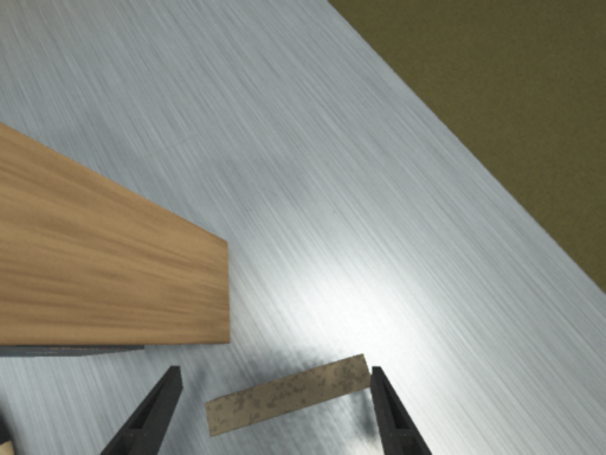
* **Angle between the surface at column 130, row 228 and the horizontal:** 76 degrees
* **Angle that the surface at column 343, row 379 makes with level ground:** 0 degrees
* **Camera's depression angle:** 70 degrees
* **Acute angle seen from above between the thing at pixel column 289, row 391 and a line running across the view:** 16 degrees
